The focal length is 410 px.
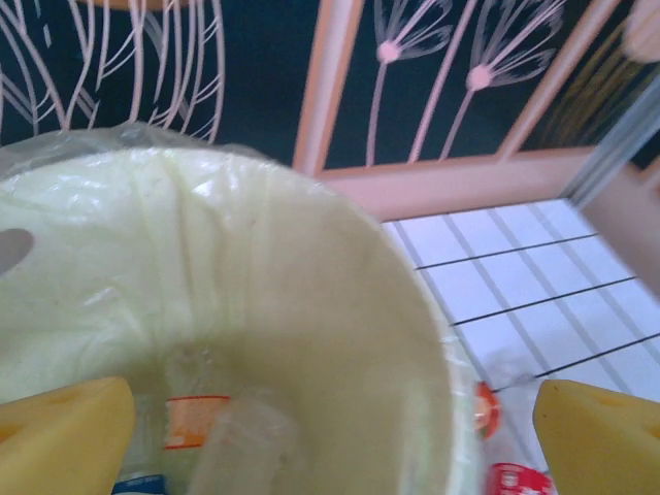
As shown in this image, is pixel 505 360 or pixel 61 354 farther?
pixel 505 360

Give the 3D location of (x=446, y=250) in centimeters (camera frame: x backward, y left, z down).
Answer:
(-66.1, -19.1, 0.0)

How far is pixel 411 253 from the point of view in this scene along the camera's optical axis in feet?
2.110

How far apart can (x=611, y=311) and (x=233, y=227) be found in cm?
64.2

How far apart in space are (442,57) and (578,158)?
44.6cm

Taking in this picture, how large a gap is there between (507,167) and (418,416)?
61.0cm

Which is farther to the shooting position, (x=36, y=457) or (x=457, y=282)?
(x=457, y=282)

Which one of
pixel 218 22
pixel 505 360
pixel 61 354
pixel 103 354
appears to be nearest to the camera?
pixel 61 354

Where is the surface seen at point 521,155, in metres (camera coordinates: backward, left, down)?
(-0.689, -0.328, -0.161)

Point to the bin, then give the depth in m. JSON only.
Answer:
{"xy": [339, 288], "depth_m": 0.274}

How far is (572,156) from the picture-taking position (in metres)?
0.752

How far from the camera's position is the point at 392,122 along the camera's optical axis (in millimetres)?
527

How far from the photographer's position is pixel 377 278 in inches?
9.55

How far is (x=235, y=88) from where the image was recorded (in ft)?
1.357

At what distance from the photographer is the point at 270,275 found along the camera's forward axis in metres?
0.314

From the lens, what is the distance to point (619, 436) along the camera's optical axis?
0.068m

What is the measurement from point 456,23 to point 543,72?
19.0 centimetres

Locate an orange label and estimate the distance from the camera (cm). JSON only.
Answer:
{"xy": [196, 420], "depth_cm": 34.8}

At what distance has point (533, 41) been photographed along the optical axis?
19.85 inches
